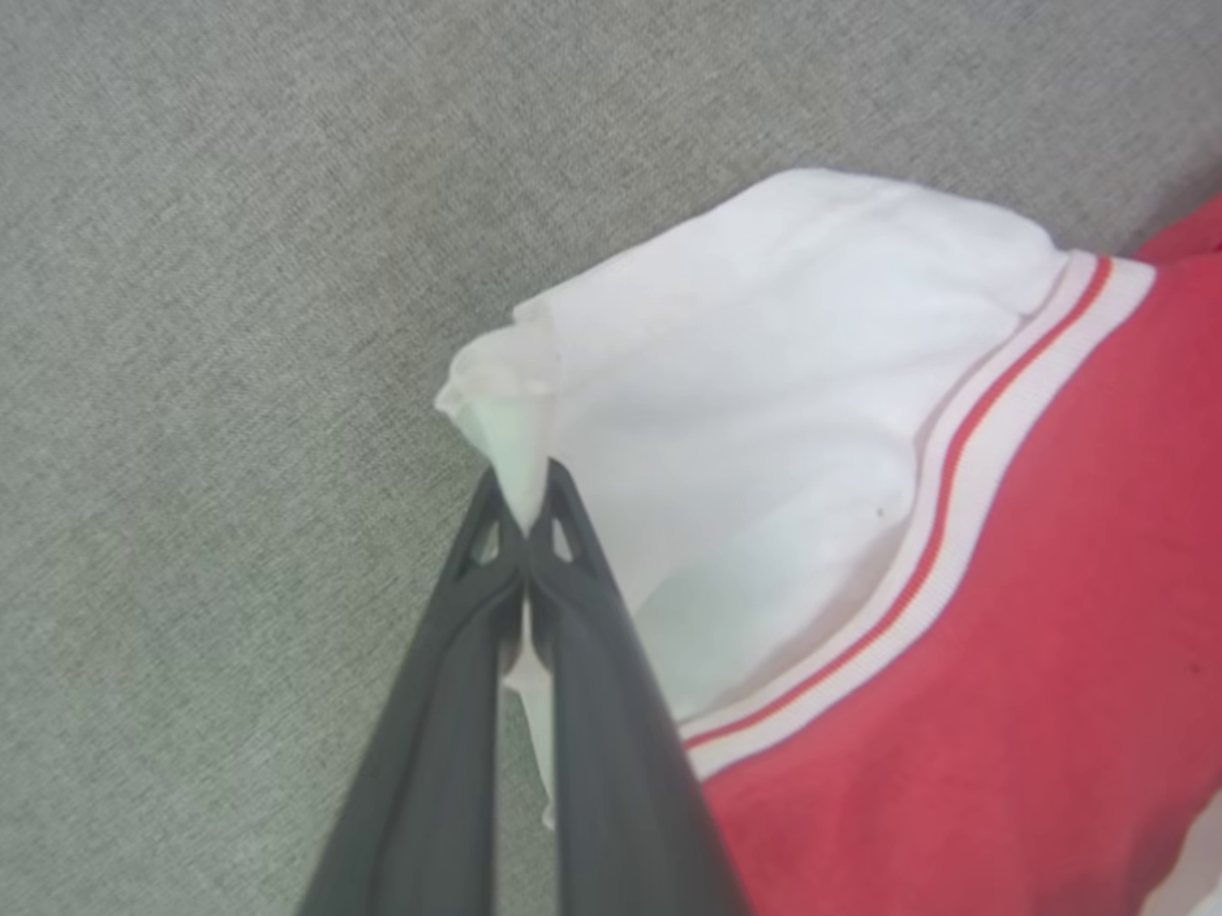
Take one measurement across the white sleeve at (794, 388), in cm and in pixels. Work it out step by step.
Physical span ≈ 8.2 cm
Edge pixels: (669, 229), (901, 524)
Span in the image = sqrt((901 - 669)^2 + (524 - 229)^2) = 375 px
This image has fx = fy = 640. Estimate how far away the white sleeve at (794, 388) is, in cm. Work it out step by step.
Depth = focal length * physical span / span in the image = 640 * 8.2 / 375 = 14.0 cm
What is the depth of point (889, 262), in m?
0.138
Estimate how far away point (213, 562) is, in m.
0.144
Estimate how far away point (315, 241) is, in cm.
14.4
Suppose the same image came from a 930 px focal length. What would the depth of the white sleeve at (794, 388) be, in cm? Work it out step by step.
Depth = focal length * physical span / span in the image = 930 * 8.2 / 375 = 20.3 cm
